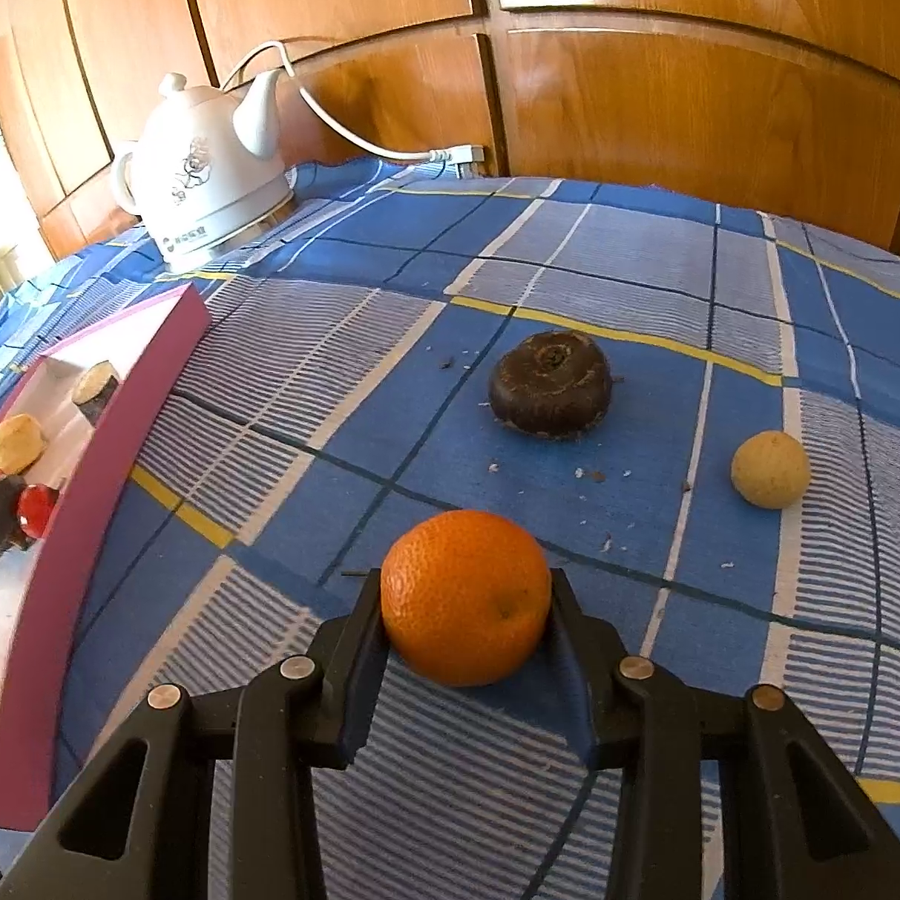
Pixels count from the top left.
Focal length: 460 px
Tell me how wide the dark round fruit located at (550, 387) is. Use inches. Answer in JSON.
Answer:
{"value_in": 1.7}
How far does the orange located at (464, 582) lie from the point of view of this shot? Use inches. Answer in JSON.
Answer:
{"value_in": 3.6}
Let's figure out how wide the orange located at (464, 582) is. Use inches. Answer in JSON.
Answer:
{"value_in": 1.5}
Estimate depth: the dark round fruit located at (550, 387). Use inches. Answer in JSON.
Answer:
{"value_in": 5.8}
